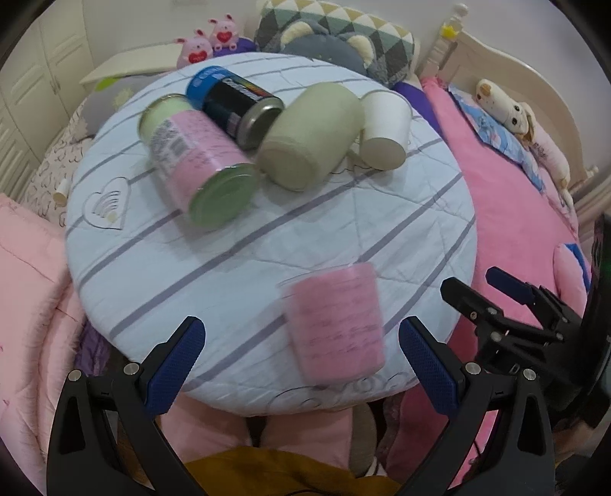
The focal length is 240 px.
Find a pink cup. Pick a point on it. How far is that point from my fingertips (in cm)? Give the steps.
Where the fingertips would meet: pixel (299, 312), depth ≈ 13.1 cm
Pink cup: pixel (332, 309), depth ≈ 12.7 cm
Forward = object depth - fingertip depth = 12.7 - 13.1 = -0.4 cm
Right of the fingertips ≈ 1.8 cm
Down from the fingertips ≈ -0.2 cm
Straight-line distance = sqrt(forward^2 + right^2 + down^2) = sqrt((-0.4)^2 + 1.8^2 + (-0.2)^2) = 1.9 cm
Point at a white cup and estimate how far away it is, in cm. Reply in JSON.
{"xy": [385, 136], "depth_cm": 20.5}
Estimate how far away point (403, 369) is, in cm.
16.9
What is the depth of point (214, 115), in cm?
19.7
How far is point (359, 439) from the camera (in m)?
0.345
